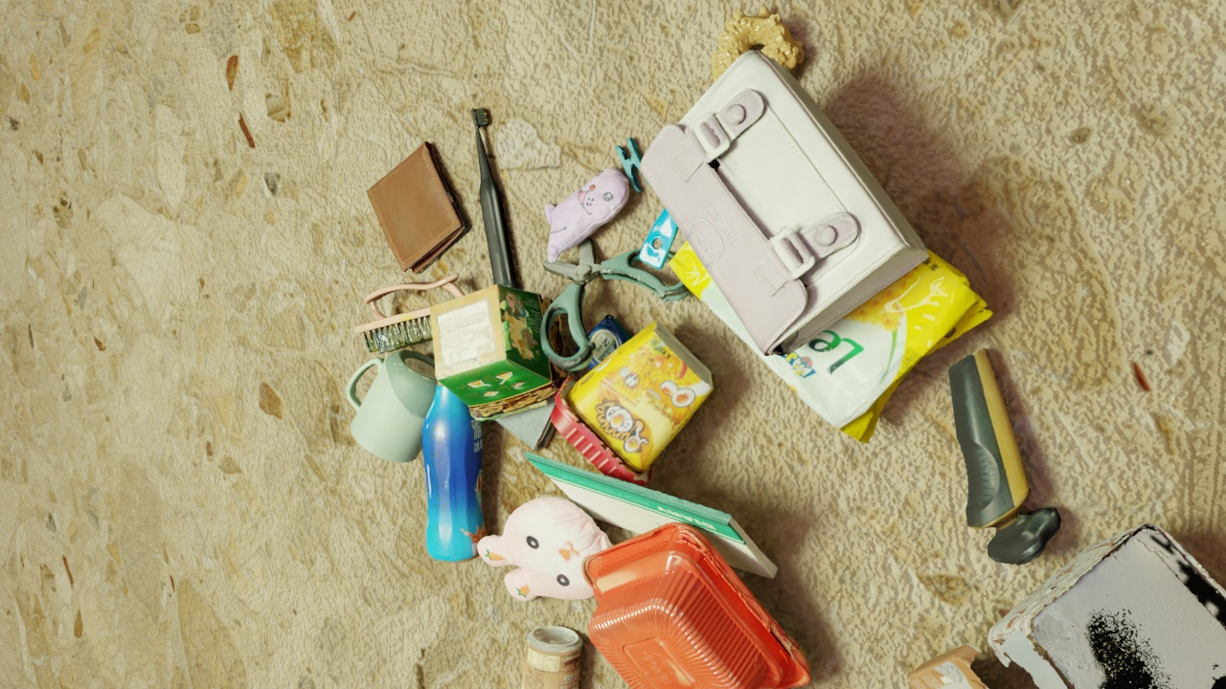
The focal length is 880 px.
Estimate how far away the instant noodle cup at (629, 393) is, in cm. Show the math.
Edges: (683, 345), (581, 453)
Real size parallel to the image plane ≈ 13.8 cm
Apparent size = √((683 − 581)² + (453 − 345)²) = 149 px
Distance from the camera = focal length × real size / apparent size = 880 × 13.8 / 149 = 81.5 cm
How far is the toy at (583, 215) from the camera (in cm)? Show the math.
Edges: (548, 235), (628, 180)
Real size parallel to the image plane ≈ 9.8 cm
Apparent size = √((628 − 548)² + (235 − 180)²) = 97 px
Distance from the camera = focal length × real size / apparent size = 880 × 9.8 / 97 = 88.9 cm
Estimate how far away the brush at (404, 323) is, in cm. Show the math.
Edges: (355, 328), (463, 294)
Real size parallel to the image plane ≈ 12.9 cm
Apparent size = √((463 − 355)² + (328 − 294)²) = 113 px
Distance from the camera = focal length × real size / apparent size = 880 × 12.9 / 113 = 100.5 cm
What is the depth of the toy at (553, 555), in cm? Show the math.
Edges: (476, 544), (612, 544)
Real size parallel to the image plane ≈ 14.0 cm
Apparent size = 612 − 476 = 136 px
Distance from the camera = focal length × real size / apparent size = 880 × 14.0 / 136 = 90.6 cm
